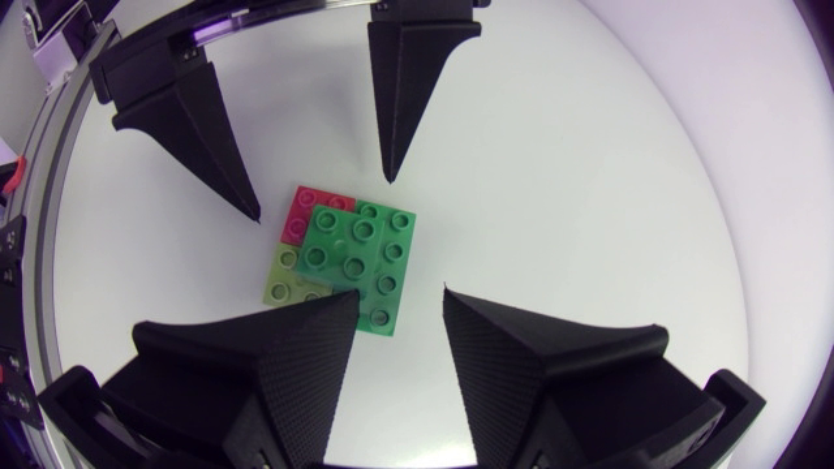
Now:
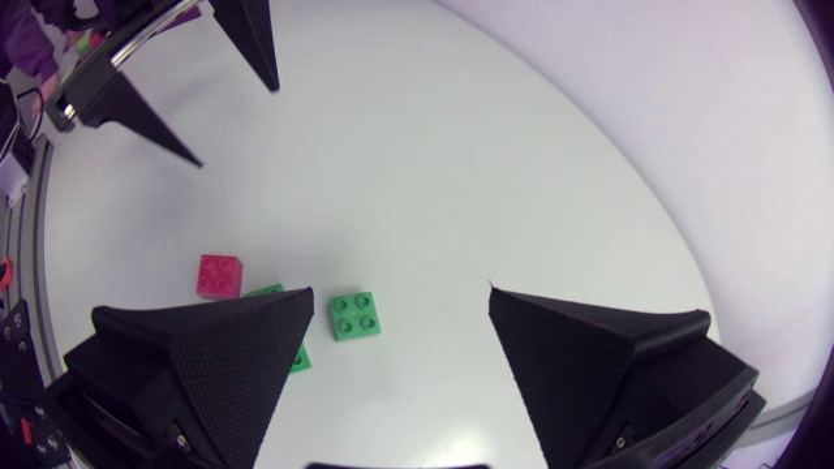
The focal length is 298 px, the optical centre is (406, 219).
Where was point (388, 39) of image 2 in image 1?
[553, 32]
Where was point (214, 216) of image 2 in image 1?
[324, 182]
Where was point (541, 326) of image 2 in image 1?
on the gripper
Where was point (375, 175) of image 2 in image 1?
[549, 192]
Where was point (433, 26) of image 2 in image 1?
[591, 34]
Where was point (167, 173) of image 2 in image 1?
[263, 99]
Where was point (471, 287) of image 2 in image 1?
hidden
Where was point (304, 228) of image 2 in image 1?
[456, 240]
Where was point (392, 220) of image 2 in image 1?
[560, 260]
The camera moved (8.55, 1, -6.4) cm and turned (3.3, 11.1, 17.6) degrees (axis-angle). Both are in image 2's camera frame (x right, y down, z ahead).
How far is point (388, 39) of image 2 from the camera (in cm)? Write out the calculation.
In image 1: (553, 32)
Lens distortion: too large to triangulate
Depth ≈ 43.2 cm
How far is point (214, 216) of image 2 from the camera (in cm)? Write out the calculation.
In image 1: (324, 182)
Lens distortion: too large to triangulate
Depth ≈ 22.1 cm
